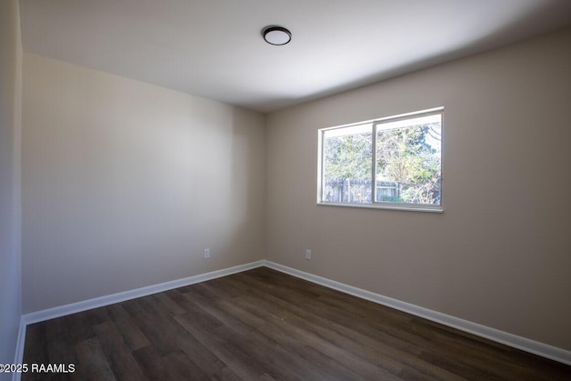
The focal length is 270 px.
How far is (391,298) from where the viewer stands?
9.54 feet

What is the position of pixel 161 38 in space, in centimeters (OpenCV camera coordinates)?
(-103, -126, 223)

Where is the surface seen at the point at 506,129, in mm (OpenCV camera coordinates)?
(1846, -508, 2238)

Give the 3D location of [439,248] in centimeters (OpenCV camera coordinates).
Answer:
(149, 56, 259)

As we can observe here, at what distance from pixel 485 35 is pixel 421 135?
0.97 meters

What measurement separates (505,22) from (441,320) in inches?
99.7

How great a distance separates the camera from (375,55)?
246cm

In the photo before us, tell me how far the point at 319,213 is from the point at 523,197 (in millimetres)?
2091

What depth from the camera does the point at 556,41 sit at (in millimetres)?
2046

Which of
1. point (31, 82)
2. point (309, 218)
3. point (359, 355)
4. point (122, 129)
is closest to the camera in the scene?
point (359, 355)

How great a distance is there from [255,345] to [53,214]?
2265 millimetres

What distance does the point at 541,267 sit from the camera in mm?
2087

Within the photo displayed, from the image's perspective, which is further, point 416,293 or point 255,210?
point 255,210

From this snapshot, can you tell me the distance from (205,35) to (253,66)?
2.06 feet

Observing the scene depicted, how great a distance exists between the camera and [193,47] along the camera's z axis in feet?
7.77

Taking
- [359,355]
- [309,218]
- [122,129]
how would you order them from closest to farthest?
[359,355] < [122,129] < [309,218]

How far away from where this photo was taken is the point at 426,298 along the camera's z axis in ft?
8.72

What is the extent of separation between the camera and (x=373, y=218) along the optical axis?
3.08 meters

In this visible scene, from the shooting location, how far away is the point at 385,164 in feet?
10.1

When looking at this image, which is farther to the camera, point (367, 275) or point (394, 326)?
point (367, 275)

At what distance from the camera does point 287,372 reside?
1867 millimetres

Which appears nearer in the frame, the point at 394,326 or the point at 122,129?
the point at 394,326

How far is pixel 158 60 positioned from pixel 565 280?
3882 millimetres
